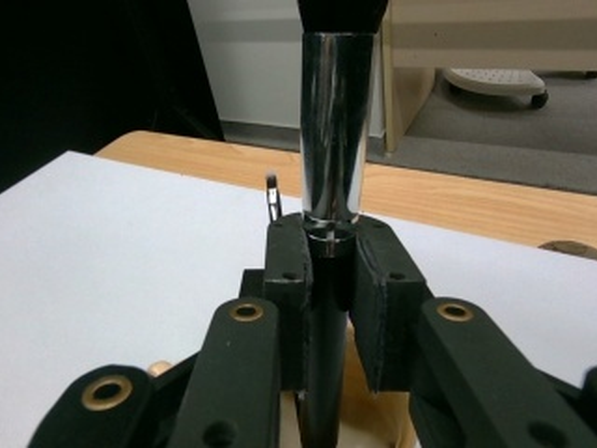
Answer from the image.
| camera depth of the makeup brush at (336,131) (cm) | 8.2 |
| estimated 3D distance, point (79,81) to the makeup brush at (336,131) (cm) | 131.0 |
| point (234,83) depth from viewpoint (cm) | 155.9 |
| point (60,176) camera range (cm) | 45.9 |
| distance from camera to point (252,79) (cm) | 151.9 |
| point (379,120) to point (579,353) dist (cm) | 130.9 |
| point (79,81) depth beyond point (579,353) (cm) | 94.0 |
